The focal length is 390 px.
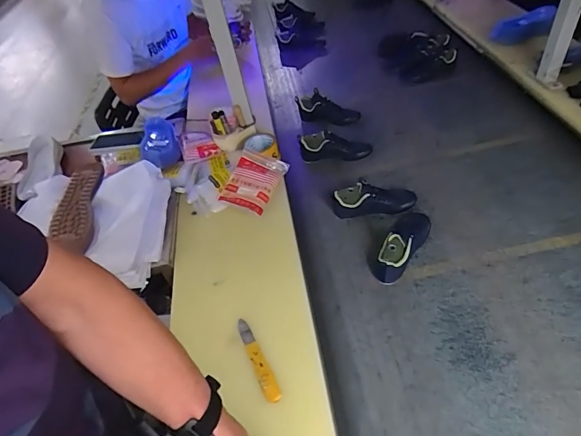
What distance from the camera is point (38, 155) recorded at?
1190 mm

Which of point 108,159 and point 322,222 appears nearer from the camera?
point 322,222

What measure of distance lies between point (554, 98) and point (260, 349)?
1.067 metres

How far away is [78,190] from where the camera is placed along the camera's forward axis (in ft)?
3.270

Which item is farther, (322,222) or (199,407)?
(322,222)

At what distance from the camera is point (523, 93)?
1.181 m

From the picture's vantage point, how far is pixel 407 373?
0.675 meters

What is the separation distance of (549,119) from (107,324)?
1.196 meters

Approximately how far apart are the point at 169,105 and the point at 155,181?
64.8 cm

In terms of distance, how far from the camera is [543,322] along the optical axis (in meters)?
0.703

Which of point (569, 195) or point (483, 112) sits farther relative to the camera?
point (483, 112)

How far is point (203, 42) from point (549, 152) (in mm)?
1122

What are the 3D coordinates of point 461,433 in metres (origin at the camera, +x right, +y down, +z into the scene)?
(0.267, 0.335, 0.601)

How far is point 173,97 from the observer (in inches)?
59.51

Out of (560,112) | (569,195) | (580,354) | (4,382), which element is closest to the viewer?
(4,382)

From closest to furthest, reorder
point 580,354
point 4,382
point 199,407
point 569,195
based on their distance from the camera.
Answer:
point 4,382, point 199,407, point 580,354, point 569,195

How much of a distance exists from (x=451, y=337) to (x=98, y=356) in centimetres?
58.7

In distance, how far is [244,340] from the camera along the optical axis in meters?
0.705

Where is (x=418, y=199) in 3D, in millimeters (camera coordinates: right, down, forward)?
(306, -44, 922)

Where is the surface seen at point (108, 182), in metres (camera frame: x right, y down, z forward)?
(-0.454, -0.090, 1.002)

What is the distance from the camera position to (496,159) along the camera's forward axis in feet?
3.208

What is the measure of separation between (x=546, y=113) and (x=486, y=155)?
278 mm

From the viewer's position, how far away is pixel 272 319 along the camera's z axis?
727 millimetres
